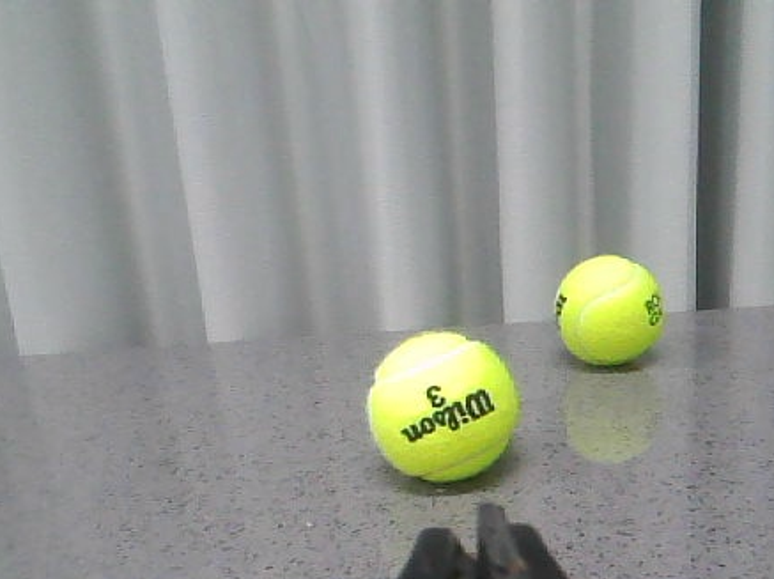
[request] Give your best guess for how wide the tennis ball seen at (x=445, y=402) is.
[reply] To fit around the tennis ball seen at (x=445, y=402), the fingers should spread 6 centimeters.
